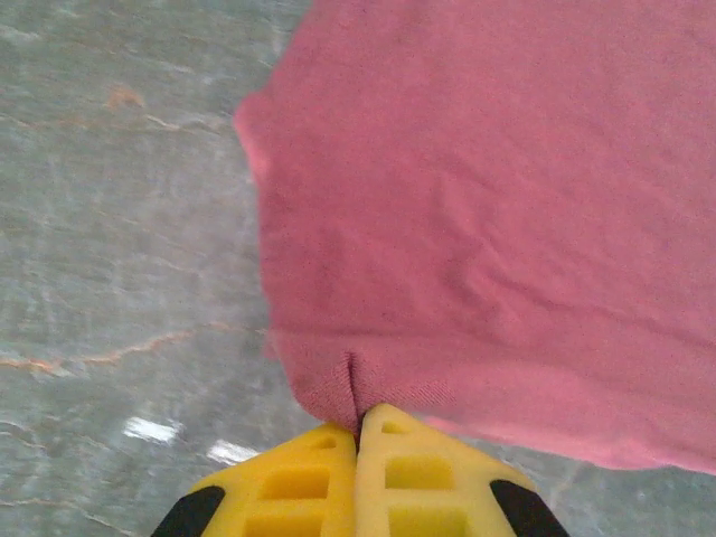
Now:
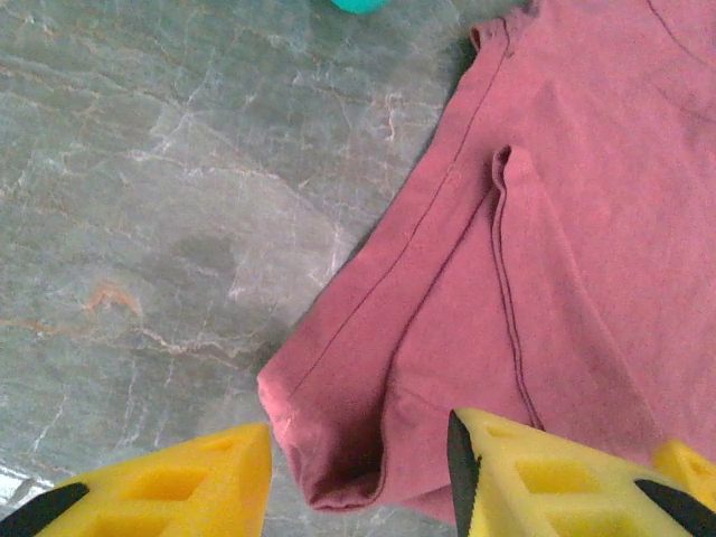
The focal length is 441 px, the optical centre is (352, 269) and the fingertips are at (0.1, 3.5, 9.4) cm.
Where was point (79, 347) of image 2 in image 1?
[109, 133]
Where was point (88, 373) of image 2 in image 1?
[118, 150]
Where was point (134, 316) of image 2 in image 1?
[140, 107]
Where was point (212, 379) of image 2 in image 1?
[202, 146]
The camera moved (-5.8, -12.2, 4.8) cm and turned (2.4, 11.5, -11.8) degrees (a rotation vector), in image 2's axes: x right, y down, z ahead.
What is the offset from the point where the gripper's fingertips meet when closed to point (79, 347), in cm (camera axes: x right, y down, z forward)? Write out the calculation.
Same point in image 1: (109, 133)
Lens distortion: small
Corrected for the turn = (109, 133) rotated by (-2.4, -11.5, 11.8) degrees = (21, 74)
Shift in y = 74 - 347 = -273 px
Pixels from centre = 74 - 269 = -195 px
Depth = (focal length × move down - pixels from centre × move ahead) / shift = (441 × (-12.2) - (-195) × 4.8) / (-273) = (-5380.2 - (-936)) / (-273) = -4444.2 / (-273) = 16.3 cm
Right of the camera = (x - centre x) × depth / focal length = (79 - 352) × 16.3 / 441 = -10.1 cm
Down from the camera = (y - centre y) × depth / focal length = (347 - 269) × 16.3 / 441 = 2.9 cm
Offset = (right, down, depth) - fingertips = (-10.1, 2.9, 16.3) - (0.1, 3.5, 9.4) = (-10.2, -0.6, 6.9) cm
Between the fingers? no
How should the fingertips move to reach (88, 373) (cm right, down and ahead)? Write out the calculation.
Same point in image 1: (118, 150)
Lens distortion: small
Corrected for the turn = (118, 150) rotated by (-2.4, -11.5, 11.8) degrees = (27, 95)
Shift in y = 95 - 373 = -278 px
Pixels from centre = 95 - 269 = -174 px
Depth = (focal length × move down - pixels from centre × move ahead) / shift = (441 × (-12.2) - (-174) × 4.8) / (-278) = (-5380.2 - (-835.2)) / (-278) = -4545 / (-278) = 16.3 cm
Right of the camera = (x - centre x) × depth / focal length = (88 - 352) × 16.3 / 441 = -9.8 cm
Down from the camera = (y - centre y) × depth / focal length = (373 - 269) × 16.3 / 441 = 3.8 cm
Offset = (right, down, depth) - fingertips = (-9.8, 3.8, 16.3) - (0.1, 3.5, 9.4) = (-9.9, 0.3, 6.9) cm
Between the fingers? no
